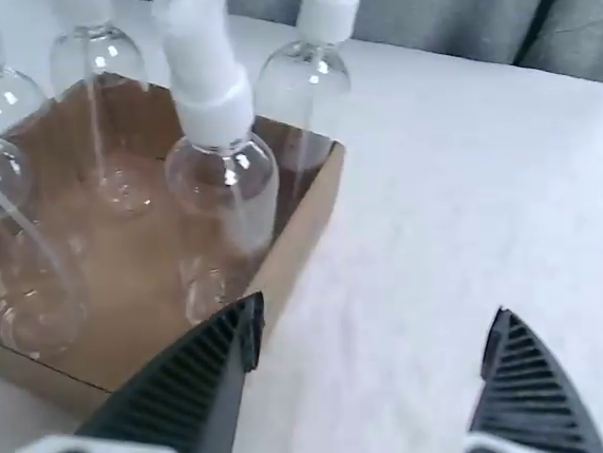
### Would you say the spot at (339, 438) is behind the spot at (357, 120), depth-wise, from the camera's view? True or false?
False.

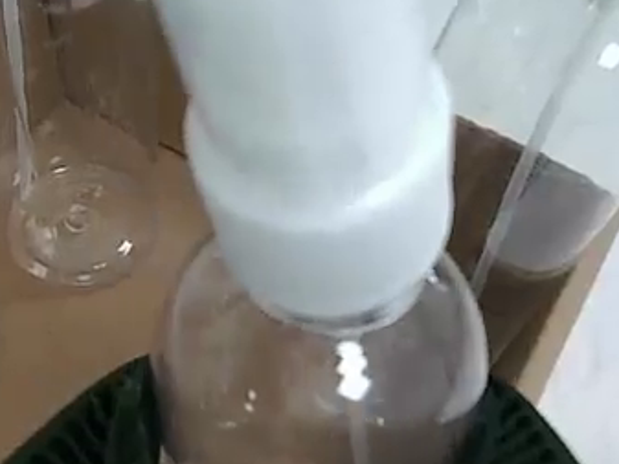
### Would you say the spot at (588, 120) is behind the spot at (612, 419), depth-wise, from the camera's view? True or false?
False.

